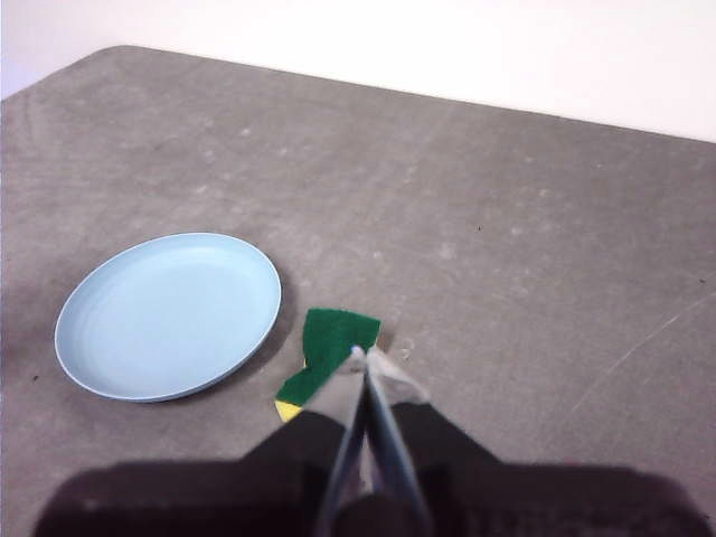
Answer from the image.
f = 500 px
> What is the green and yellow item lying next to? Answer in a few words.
a round plate
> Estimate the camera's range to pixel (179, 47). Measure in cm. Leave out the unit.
93.3
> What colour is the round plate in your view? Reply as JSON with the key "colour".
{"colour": "light blue"}
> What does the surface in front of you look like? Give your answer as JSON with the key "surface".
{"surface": "flat, dull grey-brown surface with scuffs and marks"}
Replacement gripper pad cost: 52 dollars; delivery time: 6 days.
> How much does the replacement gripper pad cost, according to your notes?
The replacement gripper pad costs 52 dollars.
